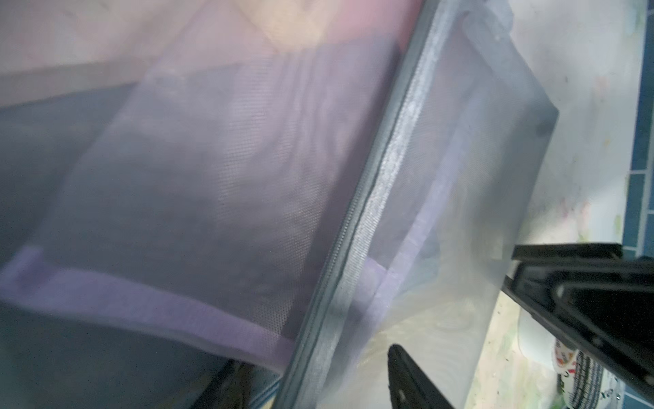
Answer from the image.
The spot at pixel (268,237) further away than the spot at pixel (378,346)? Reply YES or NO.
NO

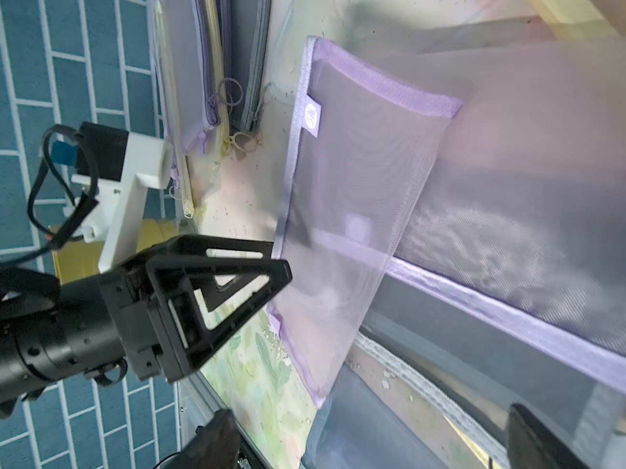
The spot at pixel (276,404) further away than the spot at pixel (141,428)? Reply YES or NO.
NO

